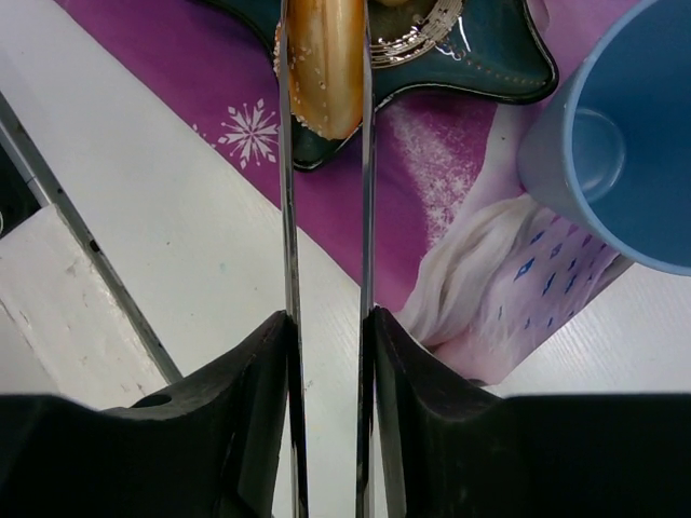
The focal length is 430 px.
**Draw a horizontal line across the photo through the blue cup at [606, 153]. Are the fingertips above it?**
no

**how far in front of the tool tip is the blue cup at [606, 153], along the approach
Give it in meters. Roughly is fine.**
0.12

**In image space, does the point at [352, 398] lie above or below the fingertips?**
below

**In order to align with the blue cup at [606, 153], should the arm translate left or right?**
right

